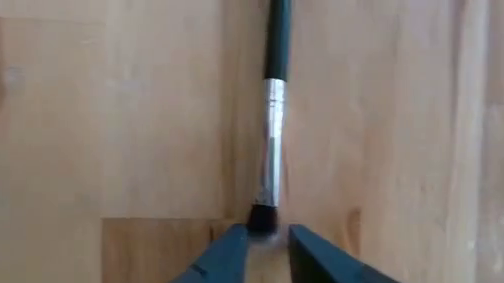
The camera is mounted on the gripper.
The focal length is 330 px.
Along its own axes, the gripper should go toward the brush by zero centimetres to the left and one centimetre up.
